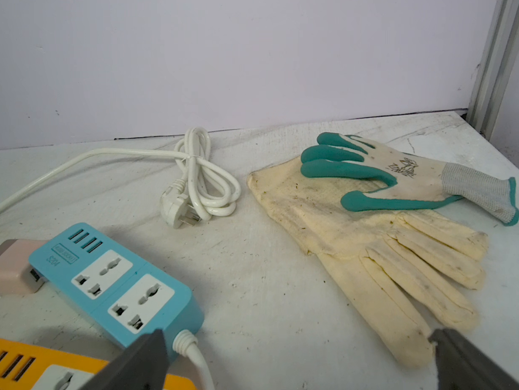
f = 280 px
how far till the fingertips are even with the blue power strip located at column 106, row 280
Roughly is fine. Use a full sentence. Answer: Along the tool axis, the blue power strip located at column 106, row 280 sits beyond the tool tip by 10 cm.
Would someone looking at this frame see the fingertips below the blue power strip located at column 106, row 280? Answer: Yes.
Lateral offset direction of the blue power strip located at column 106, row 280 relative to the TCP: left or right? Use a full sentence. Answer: From the hand's current position, the blue power strip located at column 106, row 280 is to the left.
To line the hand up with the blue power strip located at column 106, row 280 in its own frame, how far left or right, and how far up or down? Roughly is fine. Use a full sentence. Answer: To center the blue power strip located at column 106, row 280 on the tool axis, the gripper moves 15 cm to the left and 7 cm down.
